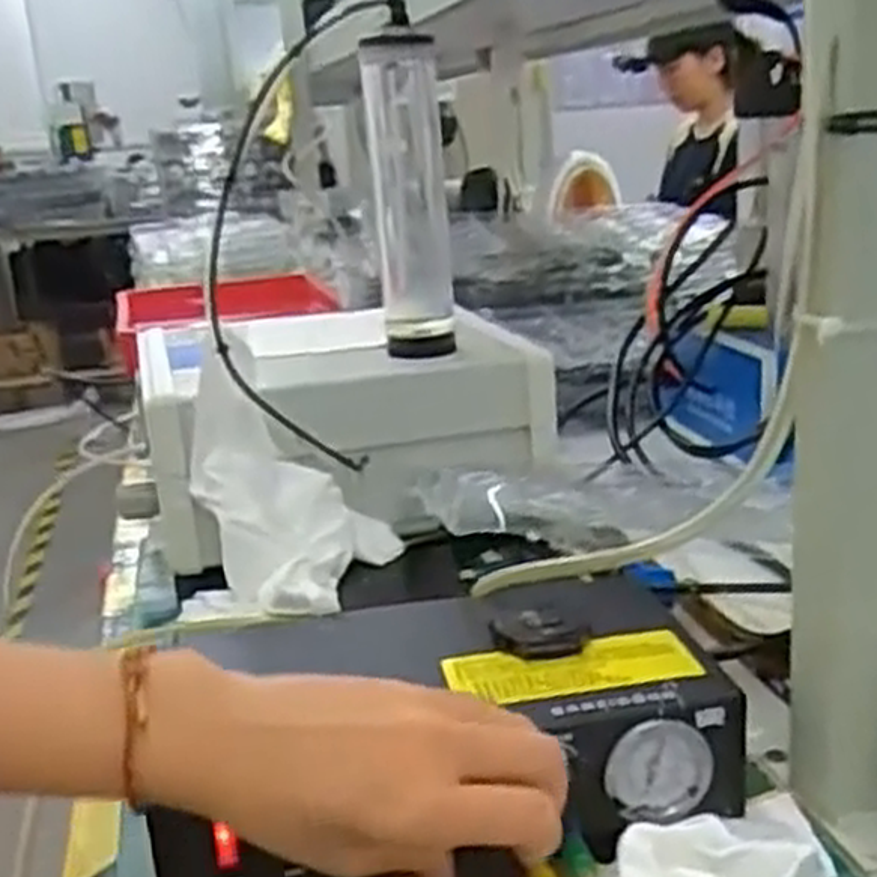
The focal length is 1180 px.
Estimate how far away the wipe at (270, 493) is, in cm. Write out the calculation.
Opposite edges: (206, 357), (403, 552)
True span ~ 17.2 cm
Apparent span = sqrt((403 - 206)**2 + (552 - 357)**2) = 277 px
Distance from the camera = focal length * true span / apparent span = 1180 * 17.2 / 277 = 73.3 cm
